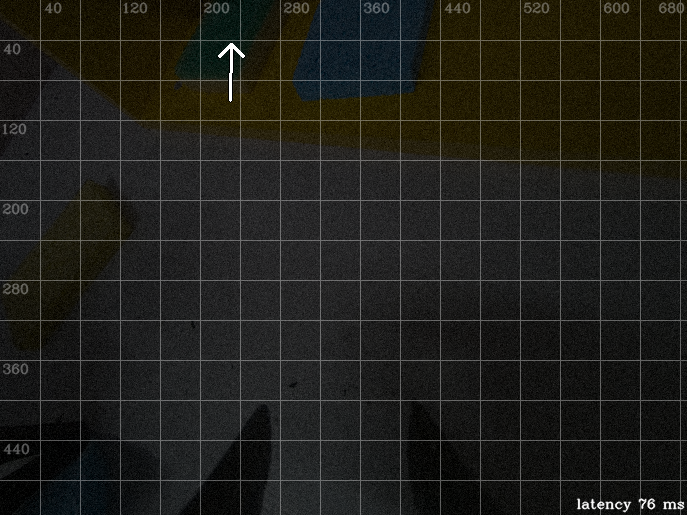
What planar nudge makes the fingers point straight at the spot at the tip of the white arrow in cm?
7.5 cm left and 12.0 cm up should do it.

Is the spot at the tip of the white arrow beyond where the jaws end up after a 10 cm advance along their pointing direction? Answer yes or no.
Yes

